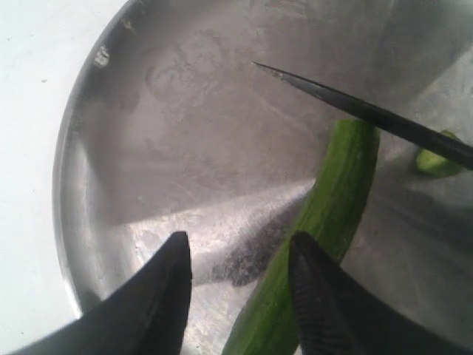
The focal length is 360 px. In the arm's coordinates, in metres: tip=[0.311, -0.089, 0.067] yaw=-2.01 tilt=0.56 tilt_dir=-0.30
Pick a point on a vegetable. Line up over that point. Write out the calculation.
Vegetable: pixel (332, 200)
Spot straight below the gripper: (247, 250)
Offset right in the image ≈ 0.035 m
Offset up in the image ≈ 0.021 m
Image right, in the arm's axes = (cos(yaw), sin(yaw)) = (cos(-2.01), sin(-2.01)) = (-0.425, -0.905)
Image up, in the arm's axes = (-sin(yaw), cos(yaw)) = (0.905, -0.425)
Move = offset right · image right + offset up · image up = 0.035 · (-0.425, -0.905) + 0.021 · (0.905, -0.425) = (0.004, -0.041) m
Goal = tip + move = (0.311, -0.089) + (0.004, -0.041) = (0.315, -0.130) m
Distance to move = √(0.004² + (-0.041)²) = 0.041 m
Lined up before the move (within 0.02 m)? 0.041 ≥ 0.02, so no
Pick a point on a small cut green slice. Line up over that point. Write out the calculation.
Small cut green slice: pixel (437, 162)
Spot straight below the gripper: (247, 250)
Offset right in the image ≈ 0.081 m
Offset up in the image ≈ 0.038 m
Image right, in the arm's axes = (cos(yaw), sin(yaw)) = (cos(-2.01), sin(-2.01)) = (-0.425, -0.905)
Image up, in the arm's axes = (-sin(yaw), cos(yaw)) = (0.905, -0.425)
Move = offset right · image right + offset up · image up = 0.081 · (-0.425, -0.905) + 0.038 · (0.905, -0.425) = (0.000, -0.089) m
Goal = tip + move = (0.311, -0.089) + (0.000, -0.089) = (0.311, -0.178) m
Distance to move = √(0.000² + (-0.089)²) = 0.089 m
Lined up before the move (within 0.02 m)? 0.089 ≥ 0.02, so no
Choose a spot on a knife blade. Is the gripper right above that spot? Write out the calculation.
Knife blade: pixel (355, 109)
Spot straight below the gripper: (247, 250)
Offset right in the image ≈ 0.052 m
Offset up in the image ≈ 0.066 m
Image right, in the arm's axes = (cos(yaw), sin(yaw)) = (cos(-2.01), sin(-2.01)) = (-0.425, -0.905)
Image up, in the arm's axes = (-sin(yaw), cos(yaw)) = (0.905, -0.425)
Move = offset right · image right + offset up · image up = 0.052 · (-0.425, -0.905) + 0.066 · (0.905, -0.425) = (0.038, -0.075) m
Goal = tip + move = (0.311, -0.089) + (0.038, -0.075) = (0.349, -0.164) m
Distance to move = √(0.038² + (-0.075)²) = 0.084 m
Lined up (within 0.02 m)? 0.084 ≥ 0.02, so no
